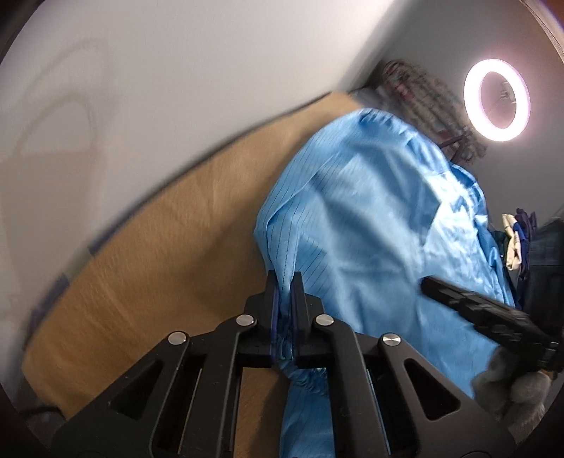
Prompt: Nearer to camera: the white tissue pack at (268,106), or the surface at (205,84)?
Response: The camera can't see the white tissue pack from here.

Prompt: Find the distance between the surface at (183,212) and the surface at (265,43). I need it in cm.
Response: It comes to 16.0 cm.

